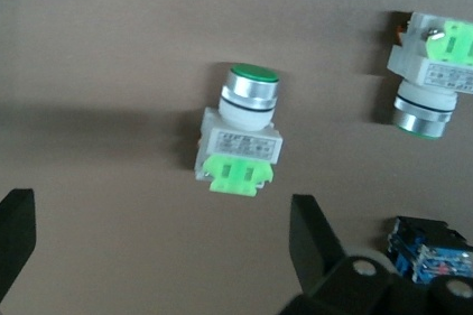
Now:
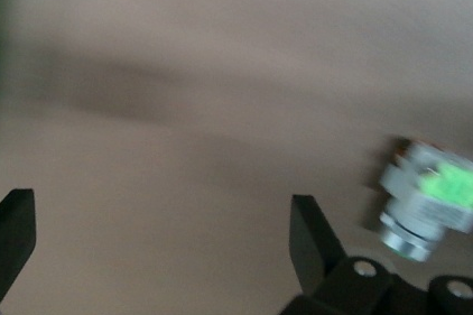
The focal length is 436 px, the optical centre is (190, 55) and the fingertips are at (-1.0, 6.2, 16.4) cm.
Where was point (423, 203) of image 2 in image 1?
[433, 70]
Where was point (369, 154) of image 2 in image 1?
[368, 37]
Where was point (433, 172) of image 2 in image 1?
[438, 34]
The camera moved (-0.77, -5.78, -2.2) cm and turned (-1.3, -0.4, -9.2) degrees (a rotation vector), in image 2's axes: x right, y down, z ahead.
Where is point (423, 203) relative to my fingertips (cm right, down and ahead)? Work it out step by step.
Match in image 1: (433, 70)
Lens distortion: small
Corrected for the turn = (433, 70) rotated by (1.3, 0.4, 9.2) degrees = (432, 99)
Disparity in y = 99 - 203 = -104 px
Pixels from centre = 99 - 55 = 44 px
Depth = (focal length * move down - pixels from centre * move ahead) / disparity = (436 * (-5.78) - 44 * (-2.2)) / (-104) = (-2520.08 - (-96.8)) / (-104) = -2423.28 / (-104) = 23.3 cm
Right of the camera ≈ 12.6 cm
Down from the camera ≈ 8.0 cm
From the fingertips = (right, down, depth) - fingertips = (12.6, 8.0, 23.3) - (-1.0, 6.2, 16.4) = (13.6, 1.8, 6.9) cm
Is that point where the fingertips would close? no
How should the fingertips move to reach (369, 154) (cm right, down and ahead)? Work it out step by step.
Match in image 1: (368, 37)
Lens distortion: small
Corrected for the turn = (368, 37) rotated by (1.3, 0.4, 9.2) degrees = (373, 56)
Disparity in y = 56 - 154 = -98 px
Pixels from centre = 56 - 55 = 1 px
Depth = (focal length * move down - pixels from centre * move ahead) / disparity = (436 * (-5.78) - 1 * (-2.2)) / (-98) = (-2520.08 - (-2.2)) / (-98) = -2517.88 / (-98) = 25.7 cm
Right of the camera = (x - centre x) * depth / focal length = (369 - 190) * 25.7 / 436 = 10.6 cm
Down from the camera = (y - centre y) * depth / focal length = (154 - 55) * 25.7 / 436 = 5.8 cm
From the fingertips = (right, down, depth) - fingertips = (10.6, 5.8, 25.7) - (-1.0, 6.2, 16.4) = (11.6, -0.4, 9.3) cm
Is that point where the fingertips would close? no
